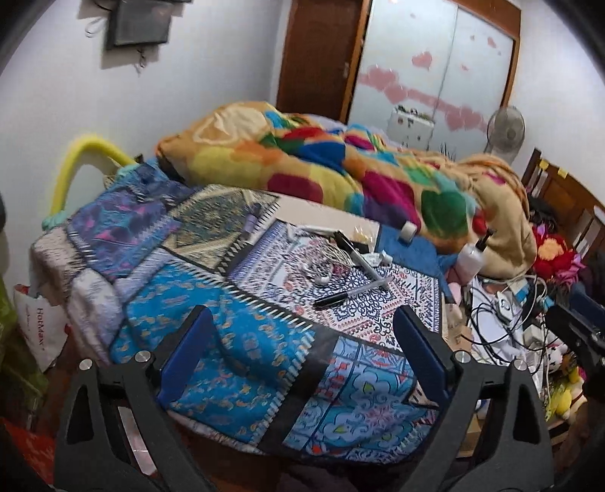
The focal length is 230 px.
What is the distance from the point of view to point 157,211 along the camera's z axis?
0.385 m

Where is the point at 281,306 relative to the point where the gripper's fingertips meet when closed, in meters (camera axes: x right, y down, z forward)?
(-0.028, 0.047, 0.167)

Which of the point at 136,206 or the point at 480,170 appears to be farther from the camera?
the point at 480,170

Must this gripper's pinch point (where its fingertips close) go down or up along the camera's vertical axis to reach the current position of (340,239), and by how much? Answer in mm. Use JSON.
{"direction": "up", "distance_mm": 43}

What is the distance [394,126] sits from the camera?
154.8 centimetres

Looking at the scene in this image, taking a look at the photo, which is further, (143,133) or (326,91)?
(326,91)

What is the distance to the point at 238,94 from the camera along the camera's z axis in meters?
1.850

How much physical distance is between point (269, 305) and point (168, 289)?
14.8 cm

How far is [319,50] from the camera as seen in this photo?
6.465ft

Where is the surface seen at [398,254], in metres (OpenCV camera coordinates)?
(0.177, 0.019, 0.407)

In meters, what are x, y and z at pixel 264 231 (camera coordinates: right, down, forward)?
(-0.068, -0.023, 0.407)

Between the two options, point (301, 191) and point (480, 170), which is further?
point (480, 170)

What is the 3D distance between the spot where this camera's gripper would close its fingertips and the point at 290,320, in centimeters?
16.6

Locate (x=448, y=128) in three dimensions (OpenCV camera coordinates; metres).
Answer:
(1.368, -1.093, 1.676)

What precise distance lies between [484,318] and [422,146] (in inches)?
61.35

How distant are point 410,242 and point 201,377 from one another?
0.445 metres

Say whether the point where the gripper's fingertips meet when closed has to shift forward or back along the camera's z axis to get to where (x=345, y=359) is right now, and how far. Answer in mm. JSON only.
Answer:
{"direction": "forward", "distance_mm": 122}

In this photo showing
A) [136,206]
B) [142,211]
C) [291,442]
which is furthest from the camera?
[136,206]

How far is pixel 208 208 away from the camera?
1.467 ft

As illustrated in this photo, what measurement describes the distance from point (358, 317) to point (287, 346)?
10.6 cm

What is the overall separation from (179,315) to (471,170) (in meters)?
0.911

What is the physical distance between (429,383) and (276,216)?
40.2cm

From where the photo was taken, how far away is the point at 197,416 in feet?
0.763

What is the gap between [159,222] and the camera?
38.6 cm

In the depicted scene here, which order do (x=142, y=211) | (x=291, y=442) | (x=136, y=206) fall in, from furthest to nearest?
(x=136, y=206) → (x=142, y=211) → (x=291, y=442)

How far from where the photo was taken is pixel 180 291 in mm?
288

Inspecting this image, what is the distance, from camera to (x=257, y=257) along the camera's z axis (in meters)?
0.359
